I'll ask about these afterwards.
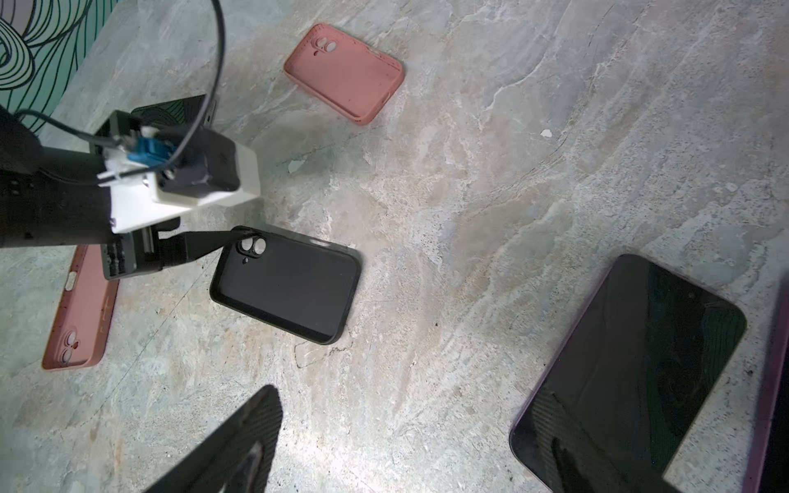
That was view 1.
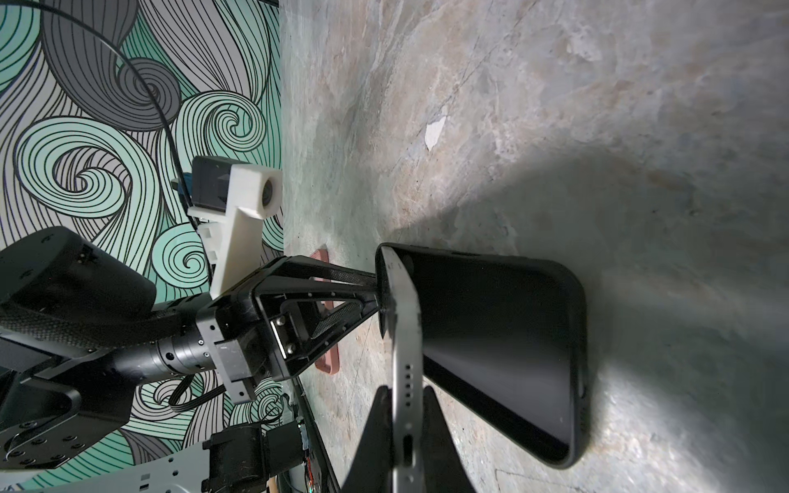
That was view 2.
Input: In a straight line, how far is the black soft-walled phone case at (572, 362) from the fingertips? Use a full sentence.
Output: Distance from the claw tips to the black soft-walled phone case at (572, 362) is estimated at 6.1 centimetres.
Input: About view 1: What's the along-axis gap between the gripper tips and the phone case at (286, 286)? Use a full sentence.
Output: For the fingertips to be even with the phone case at (286, 286), the arm must advance 15.5 centimetres.
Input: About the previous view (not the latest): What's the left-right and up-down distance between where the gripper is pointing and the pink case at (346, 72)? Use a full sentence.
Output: You point straight at the pink case at (346, 72) after moving 6.3 centimetres to the left and 10.7 centimetres up.
